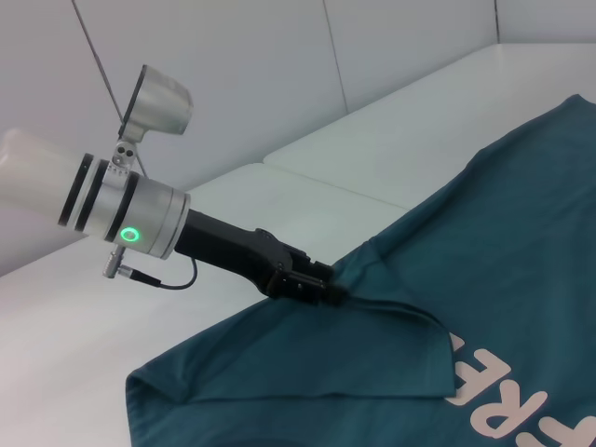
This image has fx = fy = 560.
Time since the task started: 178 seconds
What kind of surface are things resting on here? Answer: They are resting on a plain white surface.
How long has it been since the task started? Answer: It has been 178 seconds since the task started.
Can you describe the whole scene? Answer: A silver and black robot arm with a glowing green ring reaches in from the left, with its gripper at a folded part of a dark teal fabric item. The fabric has large pale letters and is spread over a white surface. Pale panels stand behind it.
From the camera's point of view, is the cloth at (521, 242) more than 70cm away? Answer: no
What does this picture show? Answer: A robot arm with a black gripper is at a dark teal piece of fabric with pale lettering on it.
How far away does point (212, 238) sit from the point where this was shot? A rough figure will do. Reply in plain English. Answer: Roughly 44cm from the viewpoint.
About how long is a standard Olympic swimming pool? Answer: A standard Olympic swimming pool is 50 metres long.
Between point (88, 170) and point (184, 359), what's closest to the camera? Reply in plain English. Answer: That would be point (88, 170).
